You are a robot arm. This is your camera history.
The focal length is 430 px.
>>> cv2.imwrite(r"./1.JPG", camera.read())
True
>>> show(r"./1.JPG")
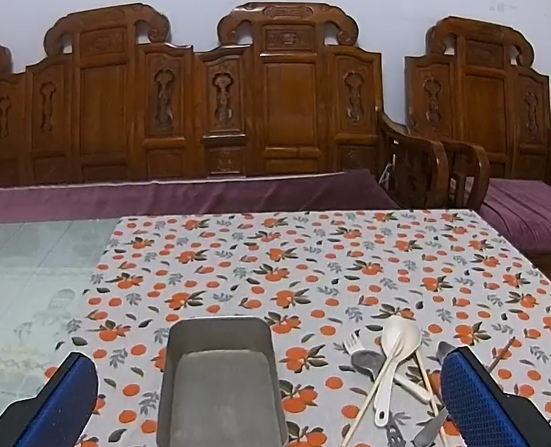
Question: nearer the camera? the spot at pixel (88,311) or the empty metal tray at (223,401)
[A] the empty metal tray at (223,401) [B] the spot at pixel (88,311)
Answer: A

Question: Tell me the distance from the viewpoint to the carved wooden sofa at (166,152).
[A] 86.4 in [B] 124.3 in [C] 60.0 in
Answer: C

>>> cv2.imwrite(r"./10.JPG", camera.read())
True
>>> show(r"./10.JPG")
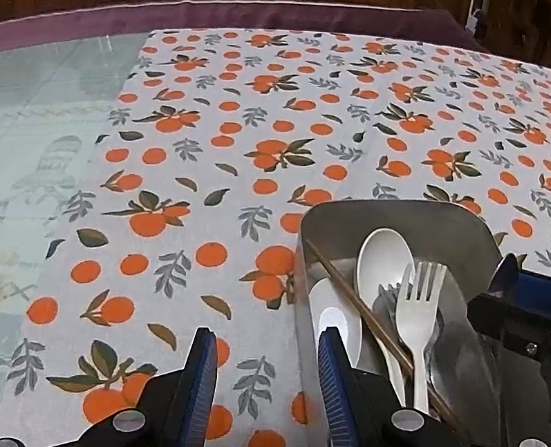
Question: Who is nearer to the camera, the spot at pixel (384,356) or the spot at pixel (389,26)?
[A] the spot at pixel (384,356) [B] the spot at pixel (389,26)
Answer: A

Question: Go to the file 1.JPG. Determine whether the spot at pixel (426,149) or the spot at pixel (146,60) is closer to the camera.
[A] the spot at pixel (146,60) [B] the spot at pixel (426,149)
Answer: B

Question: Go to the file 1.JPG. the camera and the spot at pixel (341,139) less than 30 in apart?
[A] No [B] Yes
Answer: A

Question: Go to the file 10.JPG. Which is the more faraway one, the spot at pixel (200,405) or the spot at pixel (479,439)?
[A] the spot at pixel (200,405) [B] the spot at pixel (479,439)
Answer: B

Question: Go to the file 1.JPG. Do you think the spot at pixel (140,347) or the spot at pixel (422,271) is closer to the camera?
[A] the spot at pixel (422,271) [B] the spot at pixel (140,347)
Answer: B

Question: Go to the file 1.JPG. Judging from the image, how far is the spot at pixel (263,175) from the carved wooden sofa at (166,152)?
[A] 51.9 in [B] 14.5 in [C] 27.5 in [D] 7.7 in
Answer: B

